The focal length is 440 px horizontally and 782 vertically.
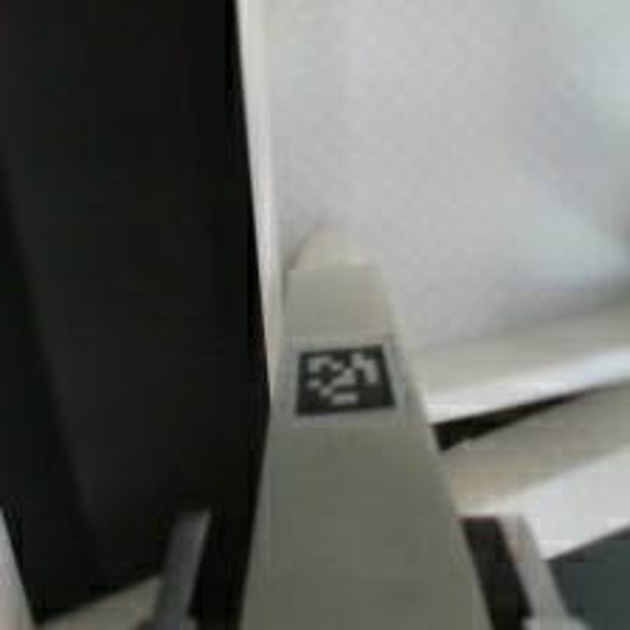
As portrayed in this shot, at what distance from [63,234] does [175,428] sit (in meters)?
0.061

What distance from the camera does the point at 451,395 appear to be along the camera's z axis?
0.582 ft

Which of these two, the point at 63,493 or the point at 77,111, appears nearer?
the point at 77,111

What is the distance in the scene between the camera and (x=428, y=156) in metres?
0.176

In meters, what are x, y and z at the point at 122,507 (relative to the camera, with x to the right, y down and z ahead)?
(-0.086, 0.048, 0.194)

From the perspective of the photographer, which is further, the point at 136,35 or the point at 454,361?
the point at 454,361

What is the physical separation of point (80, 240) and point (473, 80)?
15.7 centimetres

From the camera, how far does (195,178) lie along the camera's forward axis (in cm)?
17.3

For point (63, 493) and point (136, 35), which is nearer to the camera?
point (136, 35)

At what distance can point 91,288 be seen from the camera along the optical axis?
0.178m

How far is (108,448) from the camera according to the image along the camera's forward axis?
18.9 centimetres

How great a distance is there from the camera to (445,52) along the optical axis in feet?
0.560

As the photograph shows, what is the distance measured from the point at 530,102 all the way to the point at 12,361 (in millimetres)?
215

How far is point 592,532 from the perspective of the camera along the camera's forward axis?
0.177 m

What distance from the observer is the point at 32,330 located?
0.587 feet

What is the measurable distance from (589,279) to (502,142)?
0.174 ft

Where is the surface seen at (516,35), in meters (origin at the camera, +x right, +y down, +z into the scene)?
(0.076, -0.059, 0.171)

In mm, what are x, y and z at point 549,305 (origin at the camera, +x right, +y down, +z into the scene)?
(98, -1, 190)

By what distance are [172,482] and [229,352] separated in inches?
1.66

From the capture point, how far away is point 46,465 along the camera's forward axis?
189 millimetres

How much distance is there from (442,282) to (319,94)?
6.7 centimetres
